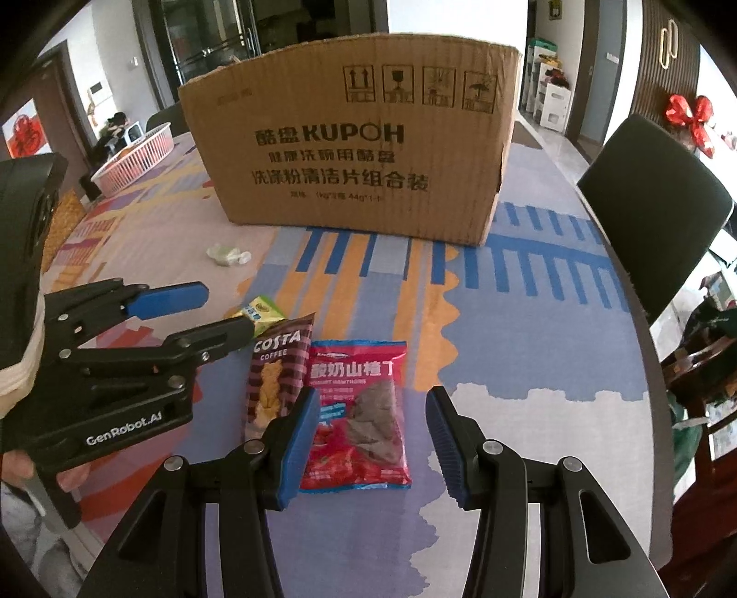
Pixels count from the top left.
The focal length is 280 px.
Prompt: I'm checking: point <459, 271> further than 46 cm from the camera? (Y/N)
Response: N

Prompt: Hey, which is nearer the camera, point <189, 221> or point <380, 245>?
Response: point <380, 245>

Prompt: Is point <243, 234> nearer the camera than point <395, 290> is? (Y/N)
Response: N

